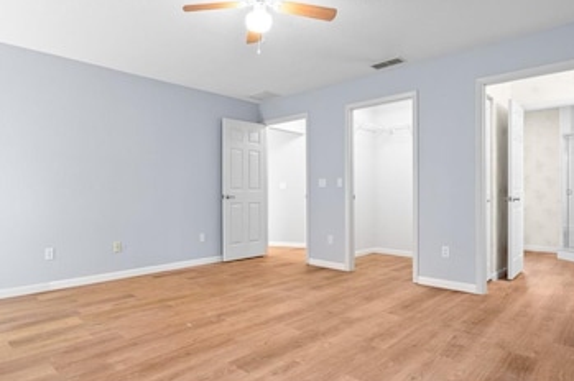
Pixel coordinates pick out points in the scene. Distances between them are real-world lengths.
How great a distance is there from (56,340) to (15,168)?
203 cm

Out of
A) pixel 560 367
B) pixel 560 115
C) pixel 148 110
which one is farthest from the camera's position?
pixel 560 115

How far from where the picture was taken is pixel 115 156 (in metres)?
4.37

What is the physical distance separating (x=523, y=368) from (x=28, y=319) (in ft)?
11.6

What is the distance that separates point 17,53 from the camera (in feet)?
11.5

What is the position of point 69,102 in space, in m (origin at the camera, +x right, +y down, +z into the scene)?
(-2.48, -0.99, 3.93)

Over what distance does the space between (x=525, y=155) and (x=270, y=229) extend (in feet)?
15.8

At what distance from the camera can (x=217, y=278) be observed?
14.8 ft

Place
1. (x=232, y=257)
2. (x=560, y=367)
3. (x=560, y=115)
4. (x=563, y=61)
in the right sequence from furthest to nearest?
(x=560, y=115) > (x=232, y=257) > (x=563, y=61) > (x=560, y=367)

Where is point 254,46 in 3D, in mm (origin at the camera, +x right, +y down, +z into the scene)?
(-386, -1482, 3882)

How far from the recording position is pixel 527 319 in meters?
3.37

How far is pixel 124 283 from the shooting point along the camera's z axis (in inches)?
164

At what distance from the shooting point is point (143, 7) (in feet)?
9.62

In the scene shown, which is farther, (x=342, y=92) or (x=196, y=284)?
(x=342, y=92)

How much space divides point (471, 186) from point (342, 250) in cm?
177

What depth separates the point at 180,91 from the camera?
16.8 feet

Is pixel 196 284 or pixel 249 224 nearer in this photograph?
pixel 196 284

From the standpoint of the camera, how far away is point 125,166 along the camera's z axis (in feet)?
14.7

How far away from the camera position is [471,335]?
292cm

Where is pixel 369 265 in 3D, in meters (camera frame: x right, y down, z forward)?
(1.12, 1.10, 5.69)

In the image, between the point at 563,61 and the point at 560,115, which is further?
the point at 560,115

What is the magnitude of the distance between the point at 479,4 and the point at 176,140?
3650mm

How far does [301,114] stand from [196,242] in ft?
8.12
